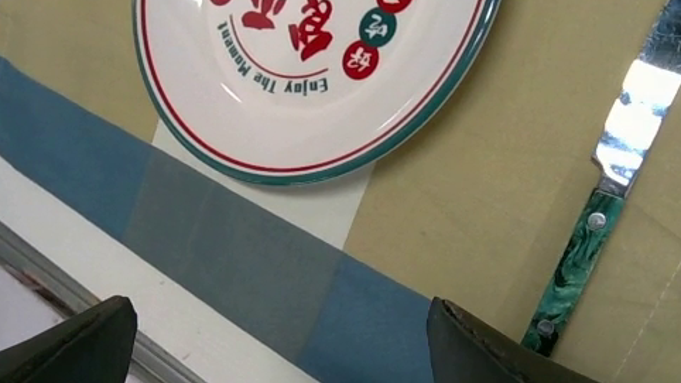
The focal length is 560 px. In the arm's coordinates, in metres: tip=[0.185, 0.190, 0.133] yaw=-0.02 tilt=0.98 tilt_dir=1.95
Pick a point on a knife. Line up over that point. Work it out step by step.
Knife: at (653, 79)
Going straight down, the gripper lands at: (421, 282)
Gap right in the picture ≈ 0.089 m
Gap up in the picture ≈ 0.080 m
Picture right, in the arm's axes = (cos(yaw), sin(yaw)) = (cos(-0.02), sin(-0.02)) = (1.000, -0.020)
Picture up, in the arm's axes = (-sin(yaw), cos(yaw)) = (0.020, 1.000)
Move = gap right * picture right + gap up * picture up = 0.089 * (1.000, -0.020) + 0.080 * (0.020, 1.000) = (0.091, 0.078) m
Target = tip + move = (0.185, 0.190) + (0.091, 0.078) = (0.276, 0.268) m
Distance to move = sqrt(0.091^2 + 0.078^2) = 0.120 m
Already lined up (within 0.02 m)? 0.120 >= 0.02, so no
